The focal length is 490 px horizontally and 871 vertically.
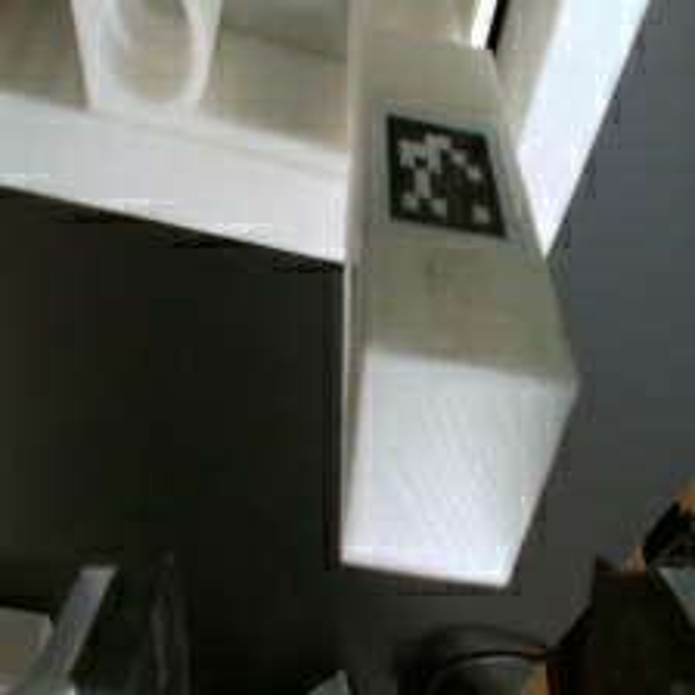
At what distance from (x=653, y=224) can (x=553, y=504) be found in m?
0.126

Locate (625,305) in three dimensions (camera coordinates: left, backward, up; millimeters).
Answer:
(-116, -209, 9)

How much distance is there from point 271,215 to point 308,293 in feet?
0.186

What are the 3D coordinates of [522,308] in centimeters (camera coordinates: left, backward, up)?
(-2.6, -7.5, 0.3)

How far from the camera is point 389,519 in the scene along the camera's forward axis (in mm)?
83

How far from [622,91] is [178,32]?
14.1 centimetres

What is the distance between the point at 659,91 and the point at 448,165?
0.112 meters

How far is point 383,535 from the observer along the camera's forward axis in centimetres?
8.5

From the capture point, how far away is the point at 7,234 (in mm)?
193

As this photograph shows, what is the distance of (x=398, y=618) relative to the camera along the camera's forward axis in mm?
370

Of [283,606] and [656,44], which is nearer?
[656,44]

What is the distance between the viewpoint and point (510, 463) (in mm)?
77

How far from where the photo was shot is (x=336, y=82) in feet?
0.501

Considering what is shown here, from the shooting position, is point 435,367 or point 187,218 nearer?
point 435,367

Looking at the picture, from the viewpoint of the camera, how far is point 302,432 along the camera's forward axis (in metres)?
0.256

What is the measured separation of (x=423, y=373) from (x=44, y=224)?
0.180m

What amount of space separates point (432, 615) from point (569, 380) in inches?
12.48

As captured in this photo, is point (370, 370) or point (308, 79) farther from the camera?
point (308, 79)

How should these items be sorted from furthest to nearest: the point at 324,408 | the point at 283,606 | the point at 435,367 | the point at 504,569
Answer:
the point at 283,606
the point at 324,408
the point at 504,569
the point at 435,367

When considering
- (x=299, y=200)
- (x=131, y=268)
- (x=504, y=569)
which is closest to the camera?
(x=504, y=569)

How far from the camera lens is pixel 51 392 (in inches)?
9.51

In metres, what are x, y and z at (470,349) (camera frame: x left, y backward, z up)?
(-0.017, -0.070, -0.001)

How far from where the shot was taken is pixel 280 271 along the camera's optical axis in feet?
0.663
